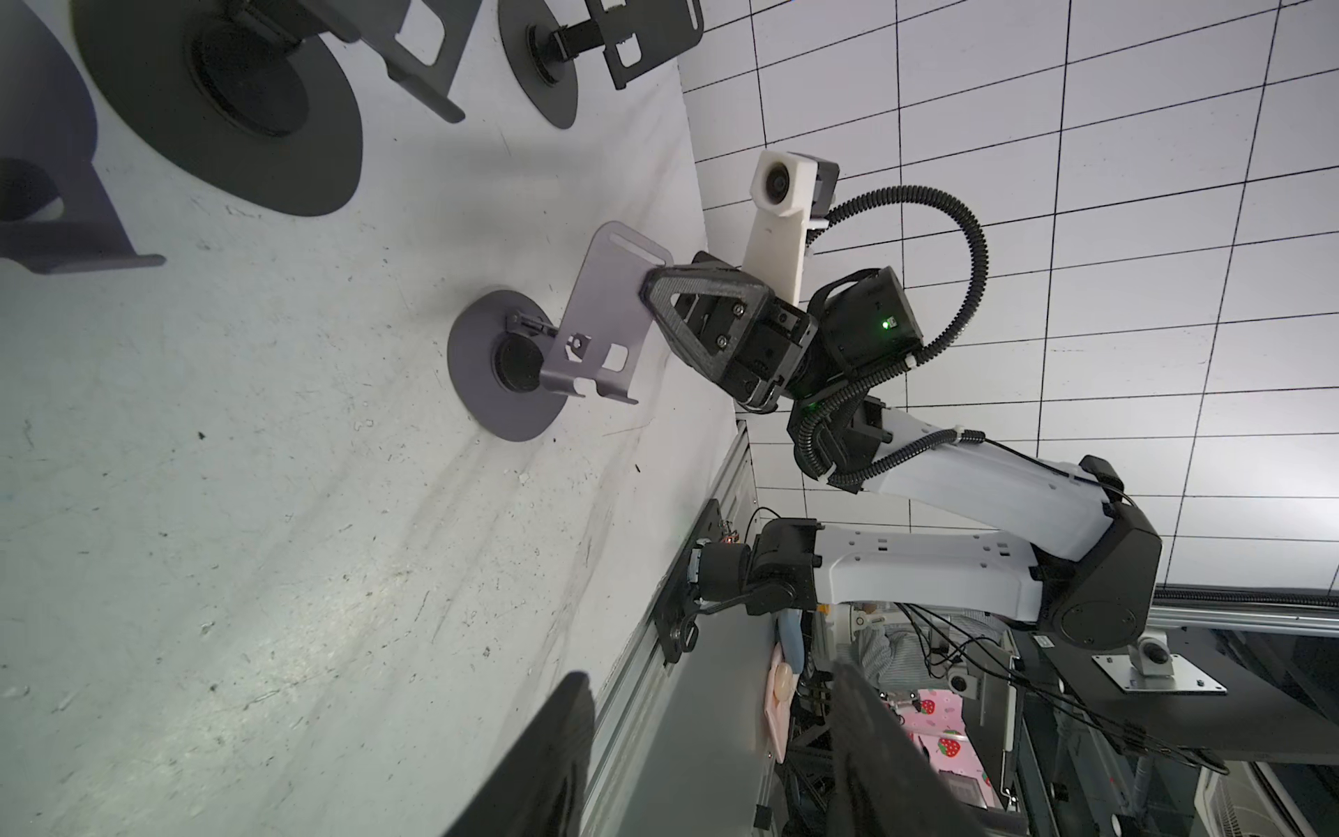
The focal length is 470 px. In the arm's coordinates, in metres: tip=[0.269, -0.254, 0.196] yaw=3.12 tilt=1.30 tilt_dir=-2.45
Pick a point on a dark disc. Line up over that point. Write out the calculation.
Dark disc: pixel (141, 44)
Going straight down, the gripper lands at: (194, 627)
Offset right in the picture ≈ -0.044 m
Offset up in the picture ≈ 0.172 m
Picture right, in the arm's axes = (cos(yaw), sin(yaw)) = (cos(3.12), sin(3.12)) = (-1.000, 0.022)
Picture up, in the arm's axes = (-sin(yaw), cos(yaw)) = (-0.022, -1.000)
Move = offset right * picture right + offset up * picture up = -0.044 * (-1.000, 0.022) + 0.172 * (-0.022, -1.000) = (0.040, -0.173) m
Target = tip + move = (0.269, -0.254) + (0.040, -0.173) = (0.309, -0.427) m
Length of the move = sqrt(0.040^2 + (-0.173)^2) = 0.178 m
Lined up before the move (within 0.02 m)? 0.178 >= 0.02, so no
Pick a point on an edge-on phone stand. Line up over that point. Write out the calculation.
Edge-on phone stand: pixel (518, 361)
Going straight down, the gripper lands at: (194, 627)
Offset right in the picture ≈ 0.130 m
Offset up in the picture ≈ 0.128 m
Picture right, in the arm's axes = (cos(yaw), sin(yaw)) = (cos(3.12), sin(3.12)) = (-1.000, 0.022)
Picture up, in the arm's axes = (-sin(yaw), cos(yaw)) = (-0.022, -1.000)
Move = offset right * picture right + offset up * picture up = 0.130 * (-1.000, 0.022) + 0.128 * (-0.022, -1.000) = (-0.133, -0.125) m
Target = tip + move = (0.269, -0.254) + (-0.133, -0.125) = (0.136, -0.379) m
Length of the move = sqrt((-0.133)^2 + (-0.125)^2) = 0.183 m
Lined up before the move (within 0.02 m)? 0.183 >= 0.02, so no
